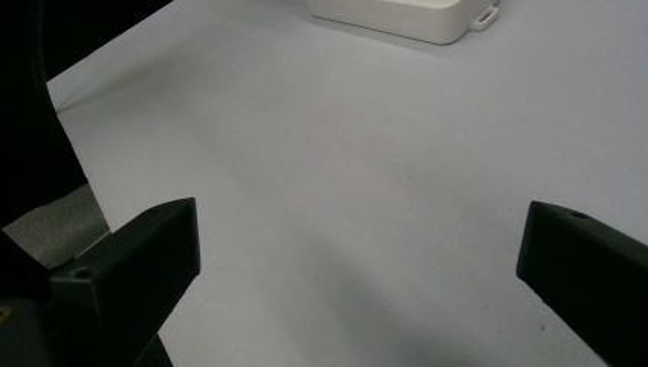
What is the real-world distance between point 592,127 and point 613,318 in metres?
0.135

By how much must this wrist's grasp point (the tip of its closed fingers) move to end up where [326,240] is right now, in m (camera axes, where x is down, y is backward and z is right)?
(0.024, -0.064, -0.007)

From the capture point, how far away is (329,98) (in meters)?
0.243

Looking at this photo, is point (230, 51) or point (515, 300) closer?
point (515, 300)

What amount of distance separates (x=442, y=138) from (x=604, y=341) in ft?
0.448

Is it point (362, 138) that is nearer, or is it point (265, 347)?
point (265, 347)

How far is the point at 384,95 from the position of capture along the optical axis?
0.225 metres

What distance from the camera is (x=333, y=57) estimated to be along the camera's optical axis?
27.3 cm

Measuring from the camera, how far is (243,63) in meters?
0.320

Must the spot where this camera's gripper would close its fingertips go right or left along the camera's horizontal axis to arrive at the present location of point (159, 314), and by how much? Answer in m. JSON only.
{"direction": "left", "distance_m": 0.046}

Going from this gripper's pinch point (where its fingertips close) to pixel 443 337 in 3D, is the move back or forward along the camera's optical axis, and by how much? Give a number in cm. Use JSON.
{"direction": "forward", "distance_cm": 2.0}

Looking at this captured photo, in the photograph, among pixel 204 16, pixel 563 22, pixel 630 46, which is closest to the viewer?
pixel 630 46

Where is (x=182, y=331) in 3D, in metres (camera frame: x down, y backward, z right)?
(0.078, -0.174, -0.074)

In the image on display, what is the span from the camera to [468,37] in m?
0.230

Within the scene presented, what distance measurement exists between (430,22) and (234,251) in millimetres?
199

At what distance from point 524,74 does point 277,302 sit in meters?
0.190

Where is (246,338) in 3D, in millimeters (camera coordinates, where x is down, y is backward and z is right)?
(75, -160, -37)

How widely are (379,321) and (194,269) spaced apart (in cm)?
8.7

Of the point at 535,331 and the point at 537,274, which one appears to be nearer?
the point at 537,274

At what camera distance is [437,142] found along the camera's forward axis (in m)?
0.188

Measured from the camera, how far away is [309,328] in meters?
0.153

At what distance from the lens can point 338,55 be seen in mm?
272

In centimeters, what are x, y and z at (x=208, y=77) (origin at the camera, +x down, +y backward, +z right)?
(-10.5, -32.9, -11.4)

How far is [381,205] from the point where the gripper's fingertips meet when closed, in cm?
6.8

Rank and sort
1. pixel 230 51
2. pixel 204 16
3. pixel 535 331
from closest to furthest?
1. pixel 535 331
2. pixel 230 51
3. pixel 204 16

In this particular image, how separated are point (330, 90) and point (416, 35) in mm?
75

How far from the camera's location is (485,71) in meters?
0.207
